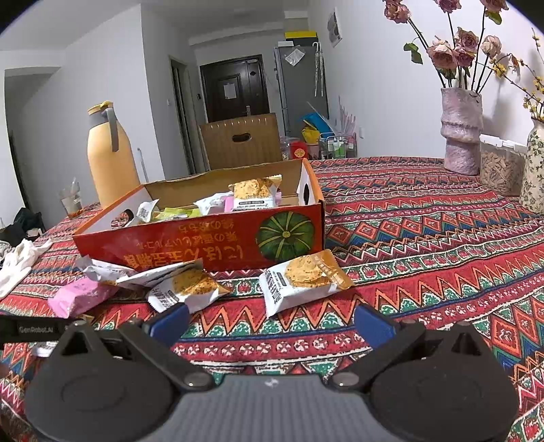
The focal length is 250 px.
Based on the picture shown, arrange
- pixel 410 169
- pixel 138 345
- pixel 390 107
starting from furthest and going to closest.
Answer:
pixel 390 107
pixel 410 169
pixel 138 345

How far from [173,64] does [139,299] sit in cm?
402.9

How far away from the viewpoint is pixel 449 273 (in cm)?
21.6

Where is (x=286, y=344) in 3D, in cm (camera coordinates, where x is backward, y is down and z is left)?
(-18.0, 7.5, -1.0)

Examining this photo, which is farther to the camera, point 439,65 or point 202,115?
point 202,115

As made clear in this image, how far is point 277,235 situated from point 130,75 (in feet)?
10.091

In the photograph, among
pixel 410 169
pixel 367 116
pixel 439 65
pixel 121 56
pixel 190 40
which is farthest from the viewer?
pixel 190 40

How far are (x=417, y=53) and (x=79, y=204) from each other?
42.34 inches

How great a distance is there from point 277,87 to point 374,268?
4.866 m

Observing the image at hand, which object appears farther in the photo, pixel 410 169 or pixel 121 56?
pixel 121 56

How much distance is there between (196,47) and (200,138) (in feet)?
6.413

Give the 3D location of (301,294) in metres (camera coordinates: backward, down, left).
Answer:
(-0.208, 0.041, -0.024)

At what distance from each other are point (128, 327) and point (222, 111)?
5.065 meters

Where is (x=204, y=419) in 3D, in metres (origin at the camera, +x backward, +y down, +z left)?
(-0.042, 0.036, 0.014)

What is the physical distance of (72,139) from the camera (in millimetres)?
2307

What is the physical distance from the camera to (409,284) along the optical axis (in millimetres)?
215

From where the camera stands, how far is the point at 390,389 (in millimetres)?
48

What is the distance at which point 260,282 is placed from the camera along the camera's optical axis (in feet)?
0.813

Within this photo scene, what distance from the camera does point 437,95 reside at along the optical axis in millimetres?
708

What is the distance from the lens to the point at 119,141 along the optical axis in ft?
1.829

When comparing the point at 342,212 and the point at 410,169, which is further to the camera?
the point at 410,169

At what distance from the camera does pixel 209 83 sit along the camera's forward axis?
401.4cm

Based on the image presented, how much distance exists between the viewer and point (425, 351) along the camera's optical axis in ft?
0.242
